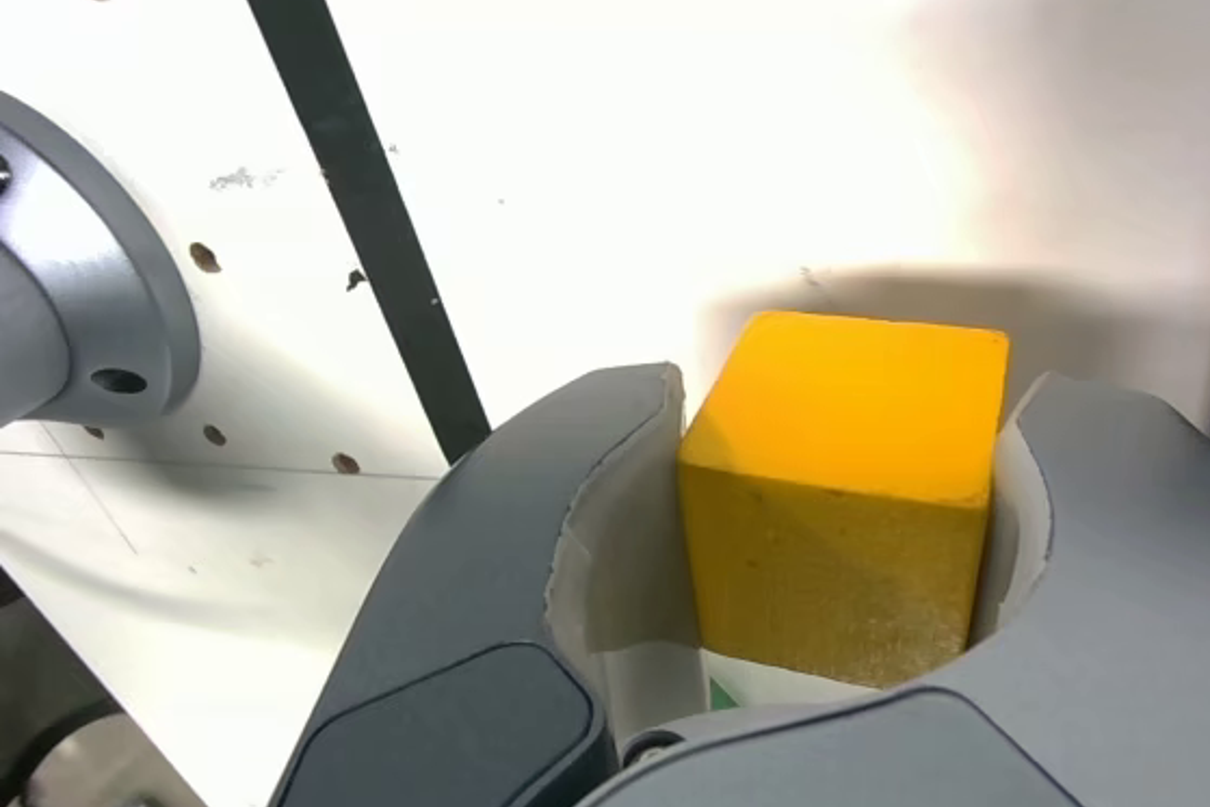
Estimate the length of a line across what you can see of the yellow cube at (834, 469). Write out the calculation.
Actual size ≈ 5.5 cm
Edge pixels: (809, 672), (854, 318)
Apparent size = √((854 − 809)² + (672 − 318)²) = 357 px
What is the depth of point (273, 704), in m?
0.38
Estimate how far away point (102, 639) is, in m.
0.40
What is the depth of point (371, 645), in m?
0.08
